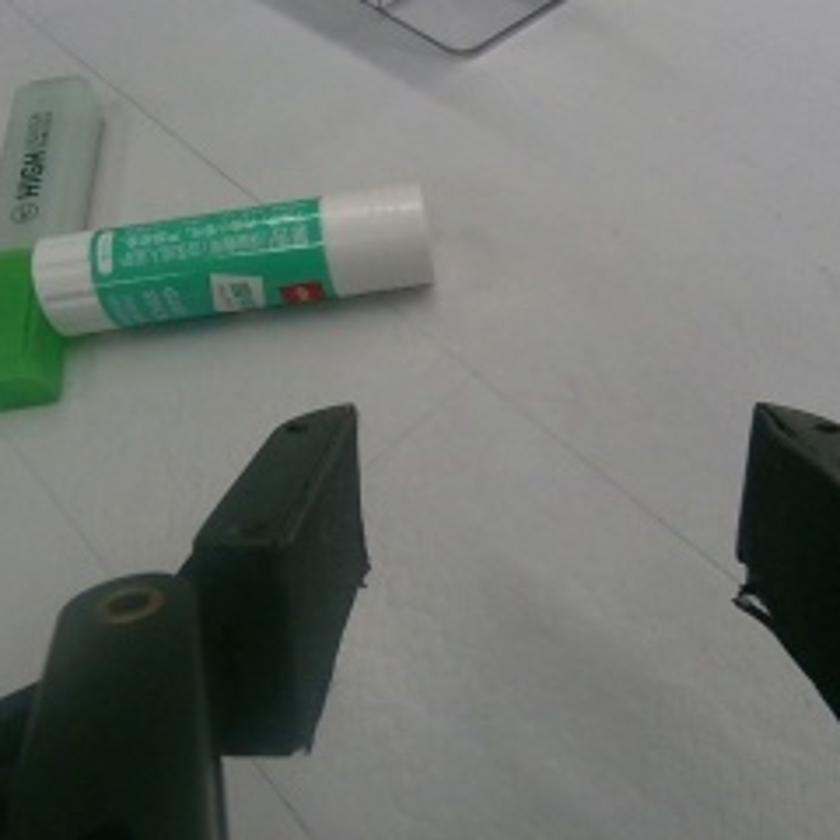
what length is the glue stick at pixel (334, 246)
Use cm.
9.5 centimetres
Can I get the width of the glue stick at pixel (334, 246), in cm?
2.4 centimetres
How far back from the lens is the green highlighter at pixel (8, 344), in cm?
18.2 centimetres
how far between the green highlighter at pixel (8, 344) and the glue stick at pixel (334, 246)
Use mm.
82 millimetres
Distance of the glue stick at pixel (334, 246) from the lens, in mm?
184 millimetres
